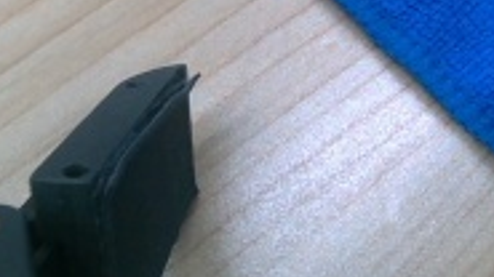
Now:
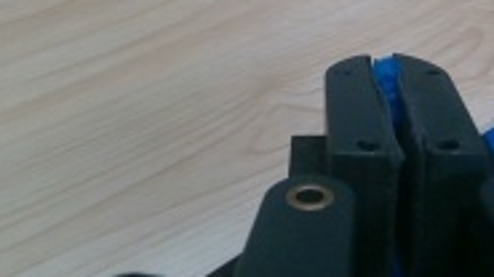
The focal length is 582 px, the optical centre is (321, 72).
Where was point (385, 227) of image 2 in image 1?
on the gripper
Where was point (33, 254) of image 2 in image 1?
out of view
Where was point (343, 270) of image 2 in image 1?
on the gripper
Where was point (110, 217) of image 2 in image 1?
out of view
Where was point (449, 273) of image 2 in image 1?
on the gripper
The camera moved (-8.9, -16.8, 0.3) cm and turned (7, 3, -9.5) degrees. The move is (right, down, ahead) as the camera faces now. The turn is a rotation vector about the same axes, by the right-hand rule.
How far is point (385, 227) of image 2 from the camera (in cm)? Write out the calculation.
Match in image 1: it moves with the camera, so can't triangulate
Estimated depth ≈ 8.0 cm
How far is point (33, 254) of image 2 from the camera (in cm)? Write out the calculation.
Match in image 1: out of view, so can't triangulate
Estimated depth ≈ 16.9 cm
